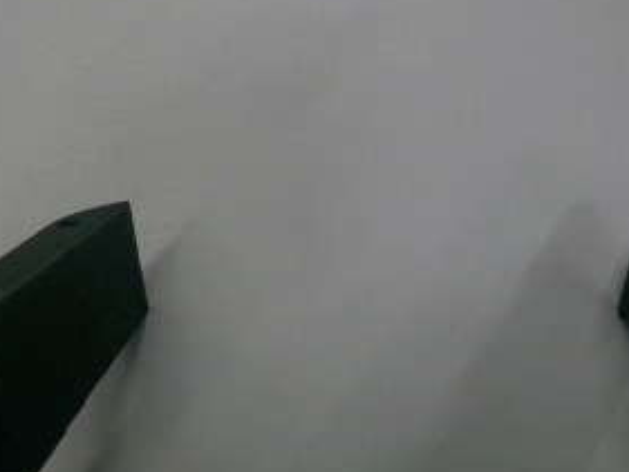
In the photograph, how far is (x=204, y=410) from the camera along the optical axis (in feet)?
0.301

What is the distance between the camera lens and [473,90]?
0.119 m

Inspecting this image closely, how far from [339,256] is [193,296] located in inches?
1.21

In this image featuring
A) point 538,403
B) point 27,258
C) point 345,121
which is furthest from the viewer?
point 345,121

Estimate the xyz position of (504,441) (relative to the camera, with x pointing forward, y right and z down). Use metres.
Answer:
(0.087, 0.035, 0.038)

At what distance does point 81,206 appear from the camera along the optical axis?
110mm

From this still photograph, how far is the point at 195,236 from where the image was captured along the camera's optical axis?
0.106 metres

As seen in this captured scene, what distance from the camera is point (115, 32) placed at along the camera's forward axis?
0.130 meters

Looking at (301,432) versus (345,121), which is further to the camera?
(345,121)

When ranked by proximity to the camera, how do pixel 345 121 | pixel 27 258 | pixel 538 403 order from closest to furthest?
pixel 27 258 → pixel 538 403 → pixel 345 121

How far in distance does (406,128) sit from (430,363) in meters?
0.055

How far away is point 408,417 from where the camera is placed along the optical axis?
89 millimetres

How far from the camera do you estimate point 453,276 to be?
100mm

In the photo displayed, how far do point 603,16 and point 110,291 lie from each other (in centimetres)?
14.1

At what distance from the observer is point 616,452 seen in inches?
3.34

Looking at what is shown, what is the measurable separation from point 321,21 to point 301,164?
45 millimetres

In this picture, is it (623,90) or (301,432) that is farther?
(623,90)

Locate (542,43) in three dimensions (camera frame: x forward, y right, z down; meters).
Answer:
(0.125, 0.061, -0.051)

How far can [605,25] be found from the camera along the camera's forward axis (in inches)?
4.99

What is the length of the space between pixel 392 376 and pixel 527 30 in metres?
0.099

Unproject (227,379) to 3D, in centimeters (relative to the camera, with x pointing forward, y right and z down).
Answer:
(9.4, -1.6, 2.7)

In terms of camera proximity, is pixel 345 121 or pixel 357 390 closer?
pixel 357 390

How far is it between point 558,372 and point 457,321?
22 millimetres
